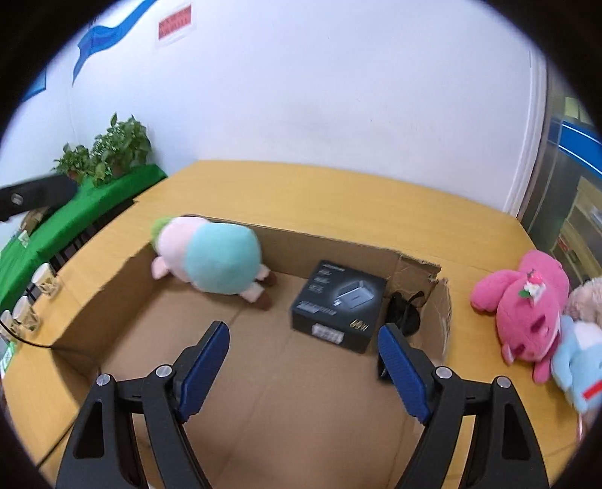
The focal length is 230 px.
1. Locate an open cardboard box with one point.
(113,293)
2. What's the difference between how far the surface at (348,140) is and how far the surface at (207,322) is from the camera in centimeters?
39.6 centimetres
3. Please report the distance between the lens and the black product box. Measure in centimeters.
26.2 centimetres
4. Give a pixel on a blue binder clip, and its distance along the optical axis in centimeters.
not in view
